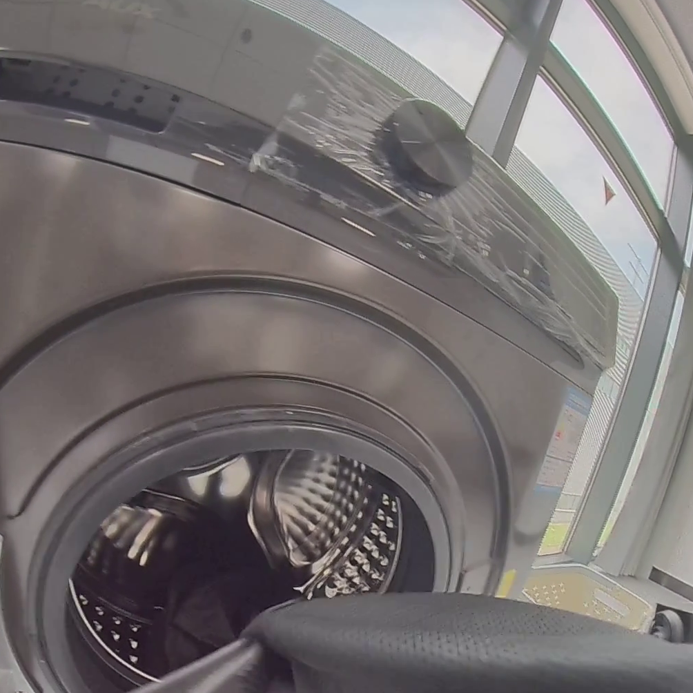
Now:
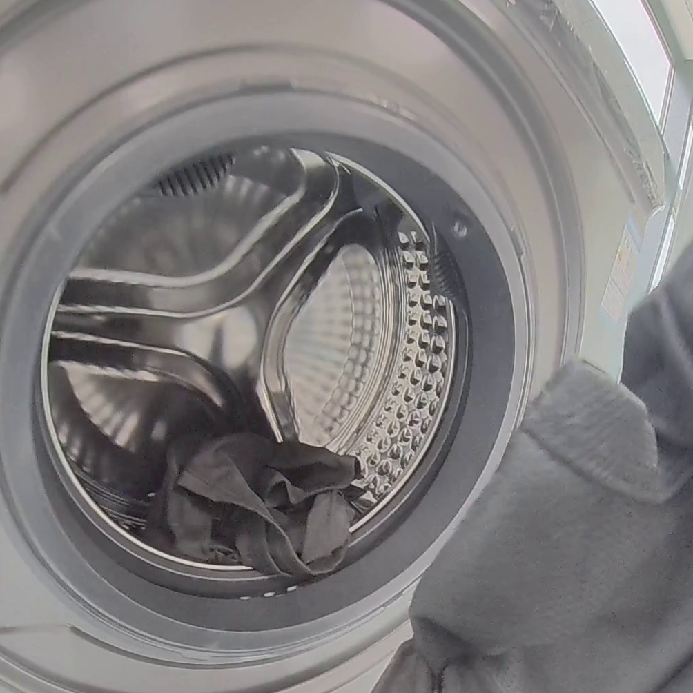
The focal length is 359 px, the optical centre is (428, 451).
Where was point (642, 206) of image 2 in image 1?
[583, 374]
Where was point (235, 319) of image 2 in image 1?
[233, 467]
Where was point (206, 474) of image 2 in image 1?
[196, 616]
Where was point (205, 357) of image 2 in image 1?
[201, 496]
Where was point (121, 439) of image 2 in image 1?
[133, 557]
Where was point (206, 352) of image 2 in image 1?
[203, 490]
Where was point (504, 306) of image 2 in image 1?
[420, 518]
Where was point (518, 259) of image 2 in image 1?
[426, 485]
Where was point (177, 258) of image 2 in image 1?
hidden
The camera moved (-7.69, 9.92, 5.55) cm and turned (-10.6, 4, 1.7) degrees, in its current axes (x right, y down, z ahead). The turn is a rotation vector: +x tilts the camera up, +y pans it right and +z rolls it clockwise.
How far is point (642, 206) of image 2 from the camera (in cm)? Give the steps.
Match in image 1: (583, 374)
Lens distortion: too large to triangulate
Estimated depth: about 28.1 cm
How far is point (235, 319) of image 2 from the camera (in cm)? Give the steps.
Match in image 1: (233, 467)
Lens distortion: too large to triangulate
Estimated depth: about 35.4 cm
